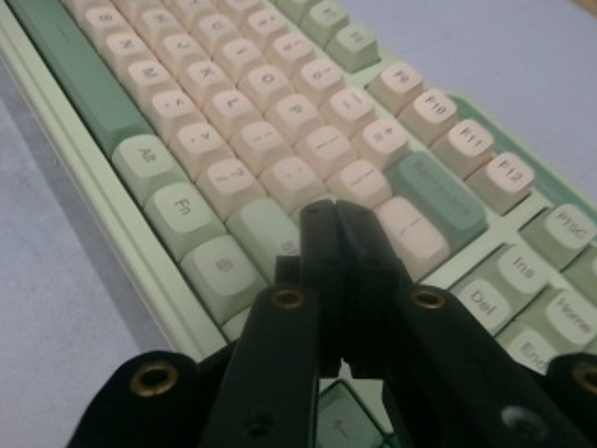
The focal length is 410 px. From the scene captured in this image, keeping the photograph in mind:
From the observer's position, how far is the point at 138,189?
5.03 inches

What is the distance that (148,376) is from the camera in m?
0.061

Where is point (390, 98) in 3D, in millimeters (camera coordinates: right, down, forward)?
(37, -50, 161)

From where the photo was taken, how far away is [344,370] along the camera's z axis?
9.4 cm

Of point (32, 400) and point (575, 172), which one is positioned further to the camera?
point (575, 172)

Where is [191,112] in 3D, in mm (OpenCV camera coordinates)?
(-38, -39, 144)

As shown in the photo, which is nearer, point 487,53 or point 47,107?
point 47,107

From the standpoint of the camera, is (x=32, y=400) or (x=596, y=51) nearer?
(x=32, y=400)

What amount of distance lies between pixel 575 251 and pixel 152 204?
0.449ft

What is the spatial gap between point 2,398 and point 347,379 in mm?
97

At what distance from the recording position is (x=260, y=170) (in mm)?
138

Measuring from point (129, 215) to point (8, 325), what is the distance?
49 mm

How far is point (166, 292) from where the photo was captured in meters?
0.116

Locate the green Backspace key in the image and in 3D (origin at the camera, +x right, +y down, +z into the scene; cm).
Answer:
[435,198], at (4.6, -0.8, 13.6)

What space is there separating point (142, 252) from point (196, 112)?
2.17 inches

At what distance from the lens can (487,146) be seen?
0.482 ft

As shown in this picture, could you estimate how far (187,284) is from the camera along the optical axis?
119 millimetres

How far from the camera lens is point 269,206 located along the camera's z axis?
5.02 inches
